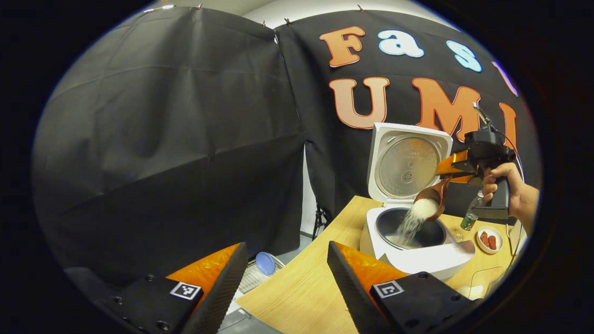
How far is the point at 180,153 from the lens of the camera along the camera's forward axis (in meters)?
0.43

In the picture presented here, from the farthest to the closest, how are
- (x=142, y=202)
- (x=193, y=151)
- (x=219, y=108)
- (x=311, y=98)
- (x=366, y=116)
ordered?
1. (x=311, y=98)
2. (x=366, y=116)
3. (x=219, y=108)
4. (x=193, y=151)
5. (x=142, y=202)

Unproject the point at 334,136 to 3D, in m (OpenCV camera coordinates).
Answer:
(0.224, -0.211, 0.989)

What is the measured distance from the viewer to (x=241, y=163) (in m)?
0.66

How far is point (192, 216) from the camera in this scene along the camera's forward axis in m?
0.49

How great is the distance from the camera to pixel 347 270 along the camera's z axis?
3.54 inches

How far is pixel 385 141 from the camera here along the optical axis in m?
0.38

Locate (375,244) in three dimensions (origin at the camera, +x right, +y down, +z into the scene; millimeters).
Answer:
(174, 184, 304)

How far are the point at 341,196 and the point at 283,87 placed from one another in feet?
2.85

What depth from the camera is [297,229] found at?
1.29m

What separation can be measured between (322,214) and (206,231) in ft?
2.98

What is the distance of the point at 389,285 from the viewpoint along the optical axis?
60 mm

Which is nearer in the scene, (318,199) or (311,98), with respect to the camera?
(311,98)

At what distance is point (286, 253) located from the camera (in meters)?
1.34

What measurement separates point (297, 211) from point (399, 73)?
1.18 m

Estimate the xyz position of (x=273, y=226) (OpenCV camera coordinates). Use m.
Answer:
(-0.141, 0.411, 0.981)

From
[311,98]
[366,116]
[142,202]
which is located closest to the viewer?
[142,202]

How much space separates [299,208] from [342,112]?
2.663 feet

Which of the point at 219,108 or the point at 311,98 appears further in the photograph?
the point at 311,98

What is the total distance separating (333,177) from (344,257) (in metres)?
1.02

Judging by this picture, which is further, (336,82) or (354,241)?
(336,82)

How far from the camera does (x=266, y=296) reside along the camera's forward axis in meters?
0.30

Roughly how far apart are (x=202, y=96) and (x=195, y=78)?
0.299ft
